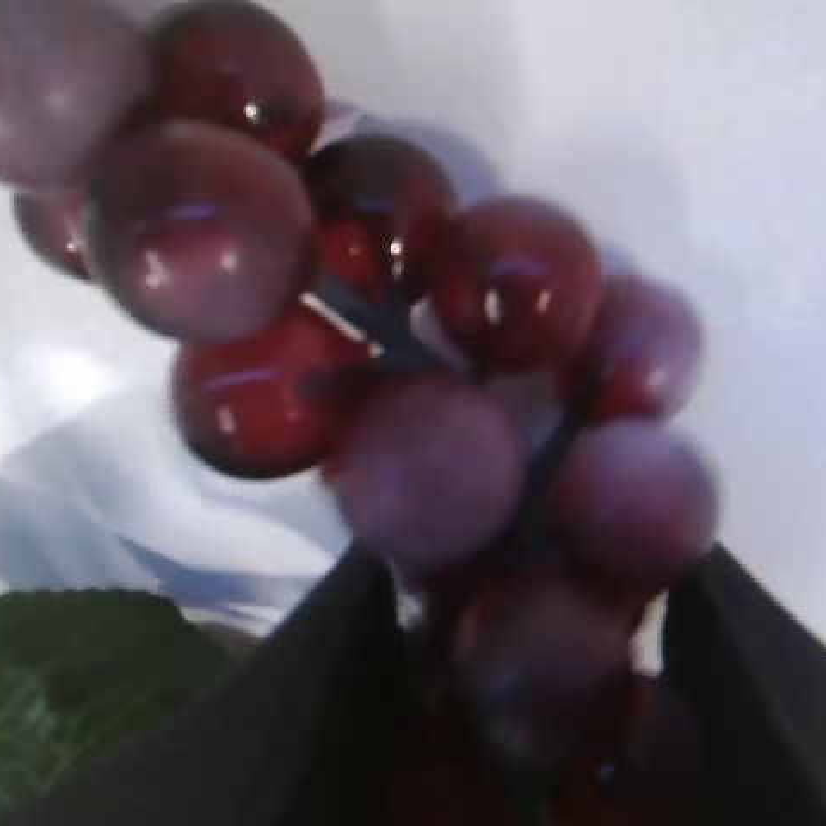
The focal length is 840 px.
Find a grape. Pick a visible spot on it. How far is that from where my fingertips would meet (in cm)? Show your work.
Where the fingertips would meet: at (526, 557), depth ≈ 12.1 cm
Grape: at (200, 219), depth ≈ 7.1 cm
Forward = object depth − fingertip depth = 7.1 − 12.1 = -5.0 cm
Right of the fingertips ≈ -2.7 cm
Down from the fingertips ≈ -3.9 cm
Straight-line distance = √(forward² + right² + down²) = √((-5.0)² + (-2.7)² + (-3.9)²) = 6.9 cm
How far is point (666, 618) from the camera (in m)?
0.112
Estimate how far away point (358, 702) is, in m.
0.093
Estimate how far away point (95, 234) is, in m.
0.073
